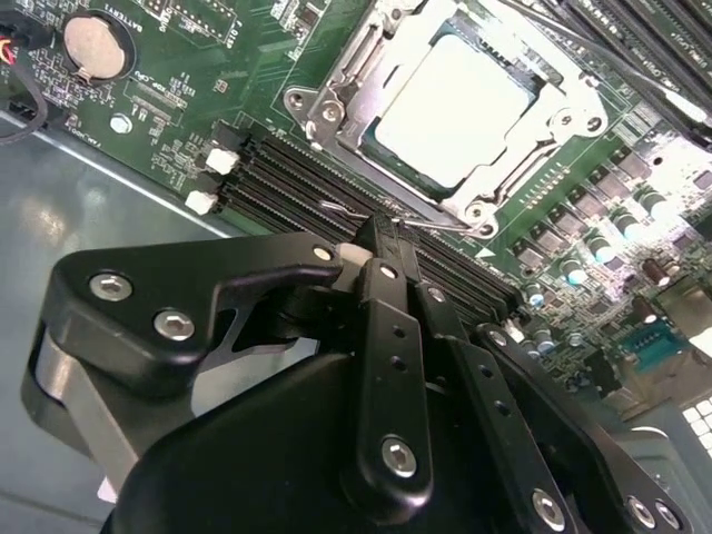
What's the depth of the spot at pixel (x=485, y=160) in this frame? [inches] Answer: 6.5 in
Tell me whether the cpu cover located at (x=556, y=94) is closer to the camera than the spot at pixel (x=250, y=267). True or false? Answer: False
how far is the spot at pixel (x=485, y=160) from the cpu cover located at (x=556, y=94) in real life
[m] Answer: 0.032 m
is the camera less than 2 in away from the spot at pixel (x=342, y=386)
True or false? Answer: False
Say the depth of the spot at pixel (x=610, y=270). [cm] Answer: 19.8 cm
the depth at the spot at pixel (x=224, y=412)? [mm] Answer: 65 mm
